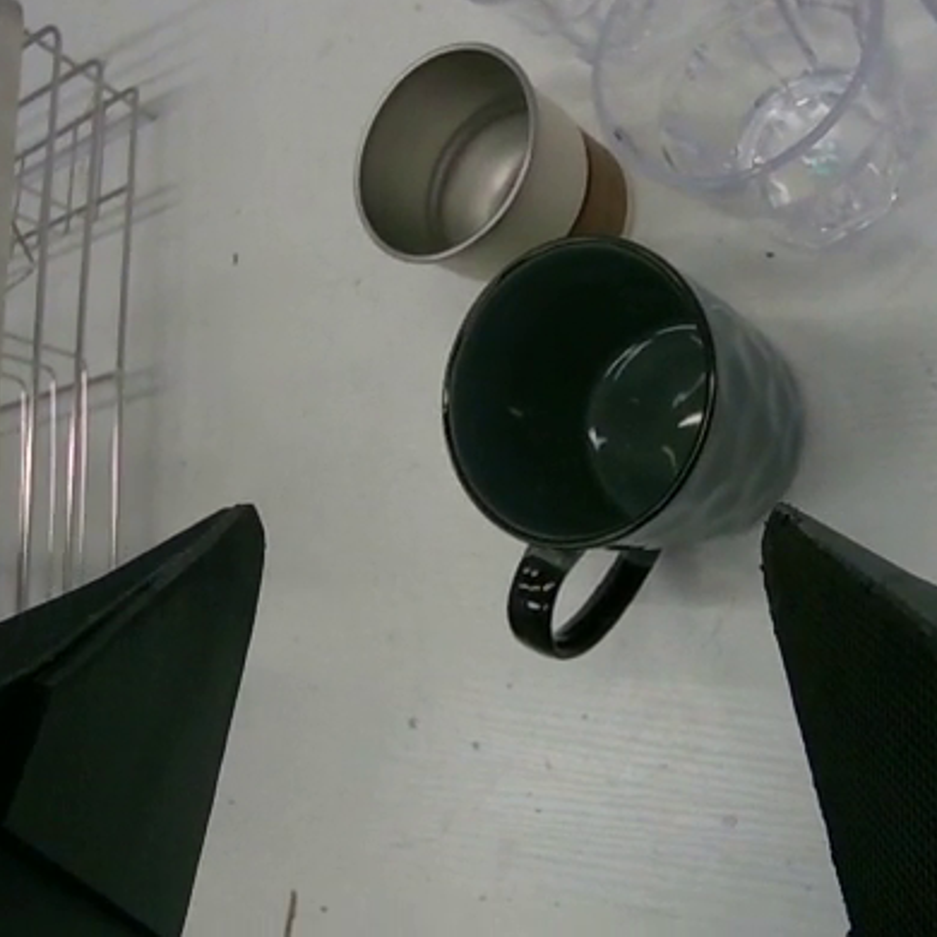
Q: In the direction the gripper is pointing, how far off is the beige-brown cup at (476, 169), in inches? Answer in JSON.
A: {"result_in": 8.4}
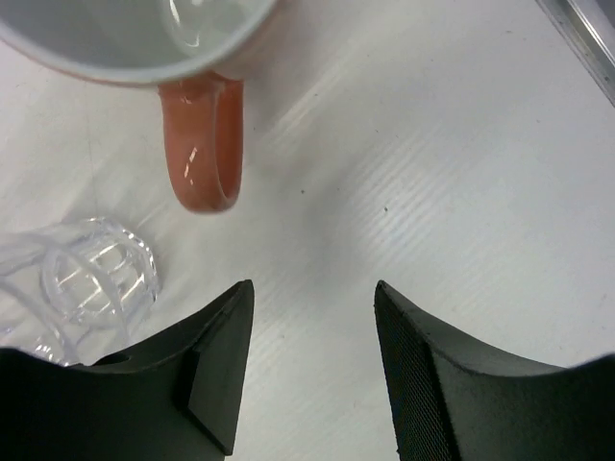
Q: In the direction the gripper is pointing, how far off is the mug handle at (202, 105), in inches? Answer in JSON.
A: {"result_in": 0.5}
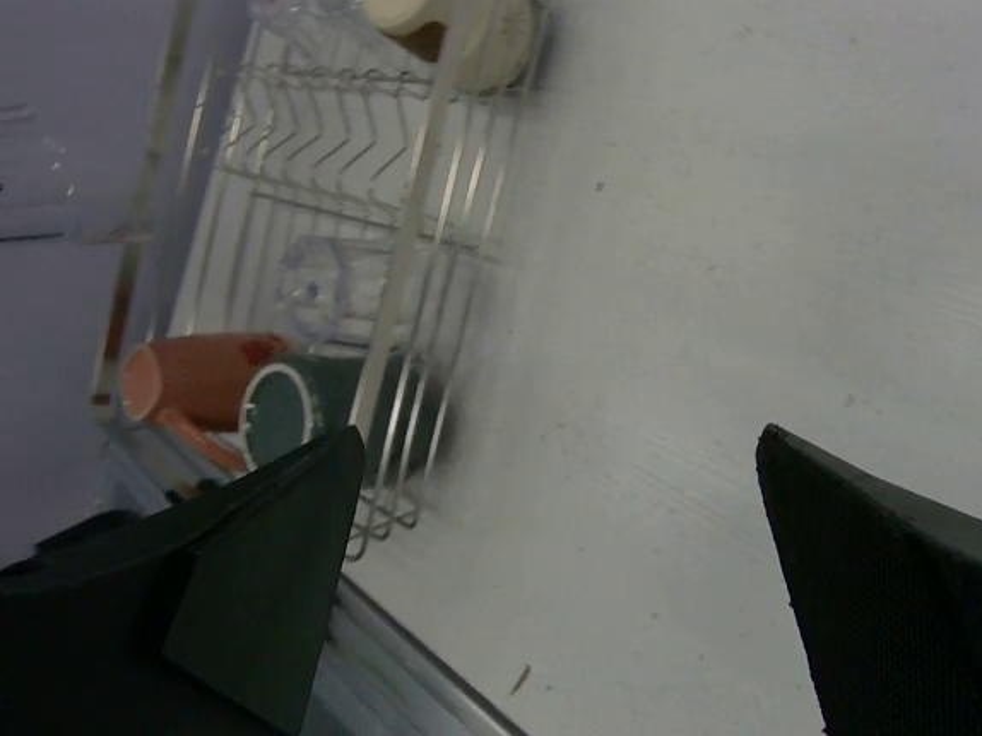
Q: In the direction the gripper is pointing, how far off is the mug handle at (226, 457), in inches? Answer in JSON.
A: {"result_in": 5.9}
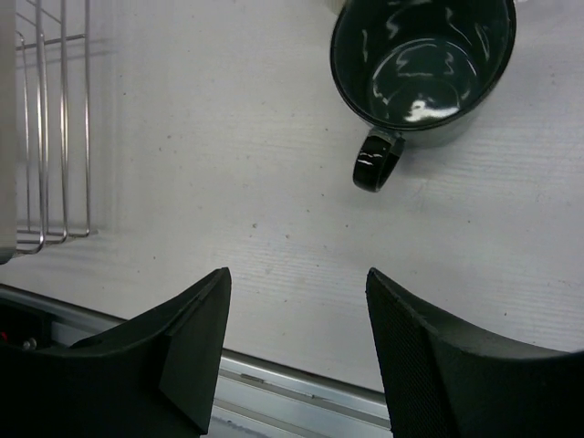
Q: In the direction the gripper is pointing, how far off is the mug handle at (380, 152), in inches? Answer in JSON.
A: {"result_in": 2.9}
